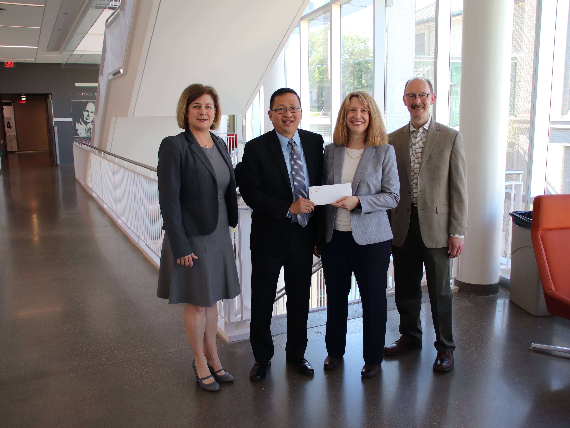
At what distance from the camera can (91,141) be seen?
11.5 meters

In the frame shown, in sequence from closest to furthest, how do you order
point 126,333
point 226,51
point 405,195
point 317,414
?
1. point 317,414
2. point 405,195
3. point 126,333
4. point 226,51

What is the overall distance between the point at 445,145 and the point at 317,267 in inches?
119

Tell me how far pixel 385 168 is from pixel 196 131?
109 cm

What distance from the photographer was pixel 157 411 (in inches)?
98.2

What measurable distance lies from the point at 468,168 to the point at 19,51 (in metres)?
17.3

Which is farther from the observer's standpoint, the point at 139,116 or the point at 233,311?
the point at 139,116

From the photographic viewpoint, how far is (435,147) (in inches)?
110

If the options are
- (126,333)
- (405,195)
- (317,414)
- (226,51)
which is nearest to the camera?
(317,414)

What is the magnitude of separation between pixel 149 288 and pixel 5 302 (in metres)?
1.27

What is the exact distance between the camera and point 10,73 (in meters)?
18.9

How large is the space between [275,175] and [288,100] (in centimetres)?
41

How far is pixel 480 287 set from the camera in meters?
4.16

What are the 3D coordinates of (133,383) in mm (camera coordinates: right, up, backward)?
(-928, -1039, -2780)

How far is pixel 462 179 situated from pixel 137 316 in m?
2.78

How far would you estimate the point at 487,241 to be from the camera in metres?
4.11

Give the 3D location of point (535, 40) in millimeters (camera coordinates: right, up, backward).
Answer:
(2486, 1721, -4443)

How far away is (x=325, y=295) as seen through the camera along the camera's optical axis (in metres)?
7.21

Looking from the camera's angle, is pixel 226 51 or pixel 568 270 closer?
pixel 568 270

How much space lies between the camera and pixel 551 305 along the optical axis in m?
2.93

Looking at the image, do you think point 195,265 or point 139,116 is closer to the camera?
point 195,265

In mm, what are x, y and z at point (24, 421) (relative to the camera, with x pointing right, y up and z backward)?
(-1393, -1107, -2433)

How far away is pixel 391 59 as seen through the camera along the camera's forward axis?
24.9 ft
